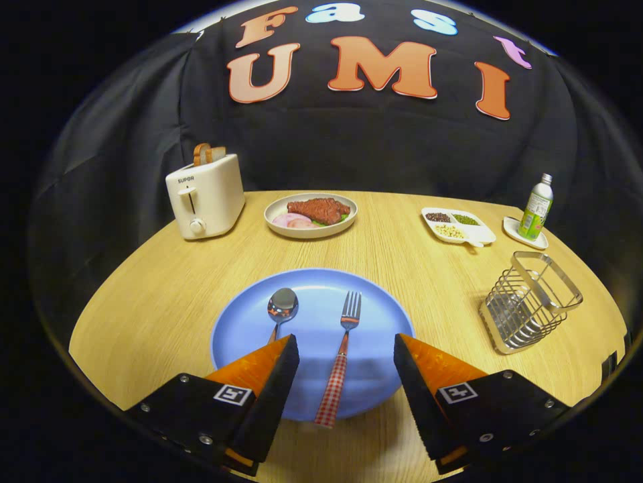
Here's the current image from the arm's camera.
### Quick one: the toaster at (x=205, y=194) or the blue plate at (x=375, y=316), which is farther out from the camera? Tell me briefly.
The toaster is the farther one.

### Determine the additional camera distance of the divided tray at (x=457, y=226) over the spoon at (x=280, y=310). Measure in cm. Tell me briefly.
It's 15.5 cm farther away.

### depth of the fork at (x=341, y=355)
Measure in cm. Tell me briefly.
Roughly 17.9 cm from the viewpoint.

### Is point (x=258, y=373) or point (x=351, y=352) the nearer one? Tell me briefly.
The nearer one is point (x=258, y=373).

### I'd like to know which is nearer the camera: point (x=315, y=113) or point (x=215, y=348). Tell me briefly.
It's point (x=215, y=348).

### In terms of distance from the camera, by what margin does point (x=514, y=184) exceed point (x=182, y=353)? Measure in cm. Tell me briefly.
By about 38.2 cm.

